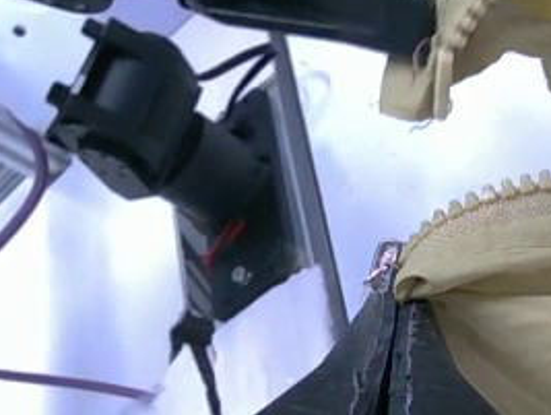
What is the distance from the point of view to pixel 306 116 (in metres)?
0.595

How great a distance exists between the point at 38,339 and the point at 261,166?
0.297m

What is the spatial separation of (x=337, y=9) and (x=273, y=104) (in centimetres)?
43.7

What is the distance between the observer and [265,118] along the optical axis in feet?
2.007

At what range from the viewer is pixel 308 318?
470 mm

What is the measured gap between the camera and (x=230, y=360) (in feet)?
1.669

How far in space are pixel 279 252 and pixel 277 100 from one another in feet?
0.468

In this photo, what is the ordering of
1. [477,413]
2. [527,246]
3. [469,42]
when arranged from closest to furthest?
[477,413], [527,246], [469,42]

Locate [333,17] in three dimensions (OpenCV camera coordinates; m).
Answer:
(0.013, -0.042, 0.180)

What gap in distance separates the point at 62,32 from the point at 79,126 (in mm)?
54

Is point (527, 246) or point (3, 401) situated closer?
point (527, 246)

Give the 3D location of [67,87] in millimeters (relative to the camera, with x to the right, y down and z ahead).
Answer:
(-115, -68, 490)

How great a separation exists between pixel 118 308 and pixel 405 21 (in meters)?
0.544

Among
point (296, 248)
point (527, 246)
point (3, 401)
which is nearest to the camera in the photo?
point (527, 246)

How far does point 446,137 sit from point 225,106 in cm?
26.7

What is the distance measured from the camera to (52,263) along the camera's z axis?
815 mm

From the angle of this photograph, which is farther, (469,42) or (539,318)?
(469,42)

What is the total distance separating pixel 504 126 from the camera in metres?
0.428

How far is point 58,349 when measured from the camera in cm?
71.4

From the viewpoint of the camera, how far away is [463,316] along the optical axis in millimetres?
136

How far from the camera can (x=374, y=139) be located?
515 mm

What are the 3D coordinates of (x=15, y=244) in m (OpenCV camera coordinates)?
(-0.269, 0.039, 0.920)

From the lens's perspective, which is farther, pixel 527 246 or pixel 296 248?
pixel 296 248
